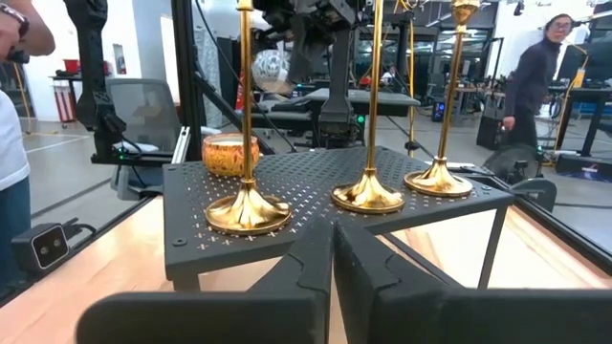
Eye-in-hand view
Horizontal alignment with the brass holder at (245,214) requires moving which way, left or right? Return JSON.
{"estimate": "left"}
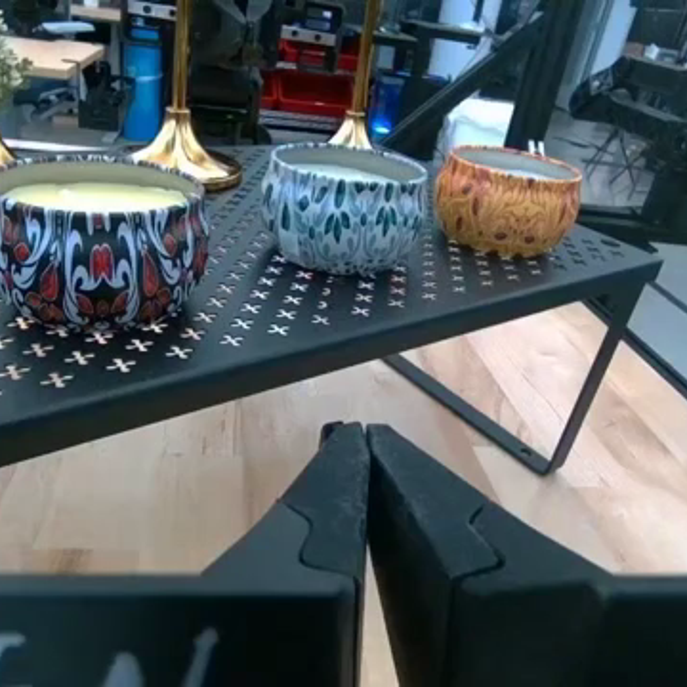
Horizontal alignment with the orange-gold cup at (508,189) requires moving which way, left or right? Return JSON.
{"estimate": "right"}
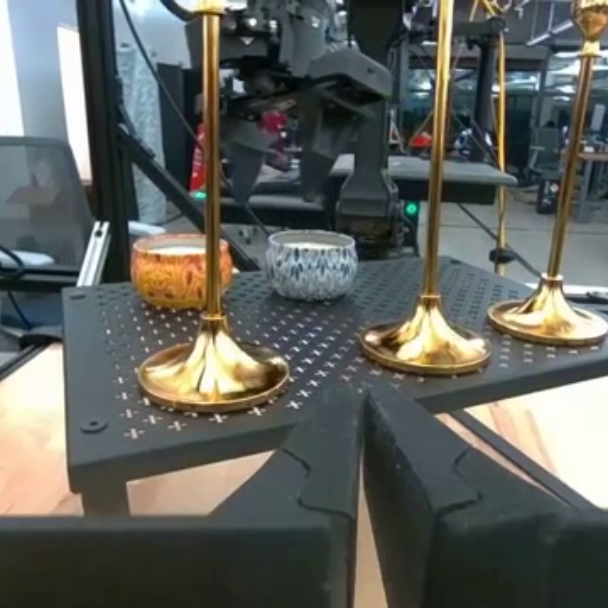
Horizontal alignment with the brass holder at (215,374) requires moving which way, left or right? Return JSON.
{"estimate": "left"}
